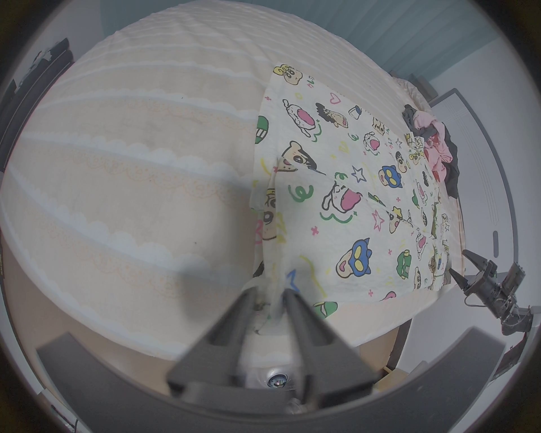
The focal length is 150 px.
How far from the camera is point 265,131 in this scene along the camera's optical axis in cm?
13.3

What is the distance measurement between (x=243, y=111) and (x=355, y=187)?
0.496 ft

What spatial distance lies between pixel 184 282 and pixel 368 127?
1.134 feet

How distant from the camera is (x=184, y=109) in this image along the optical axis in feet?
0.38

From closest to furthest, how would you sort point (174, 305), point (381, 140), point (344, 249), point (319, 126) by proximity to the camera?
1. point (174, 305)
2. point (344, 249)
3. point (319, 126)
4. point (381, 140)

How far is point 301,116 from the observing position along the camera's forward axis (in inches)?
6.18

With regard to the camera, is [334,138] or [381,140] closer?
[334,138]

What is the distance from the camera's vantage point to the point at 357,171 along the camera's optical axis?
0.17 m

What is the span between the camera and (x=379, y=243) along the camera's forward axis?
0.14m

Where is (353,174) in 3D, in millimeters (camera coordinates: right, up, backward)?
(103, 51, -162)

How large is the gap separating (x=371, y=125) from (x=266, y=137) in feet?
0.78

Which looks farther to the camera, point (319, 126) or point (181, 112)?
point (319, 126)

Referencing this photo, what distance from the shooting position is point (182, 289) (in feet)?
0.29

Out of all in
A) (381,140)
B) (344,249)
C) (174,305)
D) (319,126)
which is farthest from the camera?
(381,140)

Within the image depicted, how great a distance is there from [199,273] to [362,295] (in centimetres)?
15.0

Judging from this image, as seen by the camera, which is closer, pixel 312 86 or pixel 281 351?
pixel 281 351

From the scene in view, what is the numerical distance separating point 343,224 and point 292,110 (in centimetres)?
14.7

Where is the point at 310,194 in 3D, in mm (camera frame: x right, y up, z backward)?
(30, 16, -105)

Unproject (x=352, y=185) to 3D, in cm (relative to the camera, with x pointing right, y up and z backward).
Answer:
(9.6, 3.5, -15.4)

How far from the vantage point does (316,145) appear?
152 millimetres

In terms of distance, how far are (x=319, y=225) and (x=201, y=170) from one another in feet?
0.34

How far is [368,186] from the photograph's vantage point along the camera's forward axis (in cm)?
16.8

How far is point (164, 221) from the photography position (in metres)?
0.09
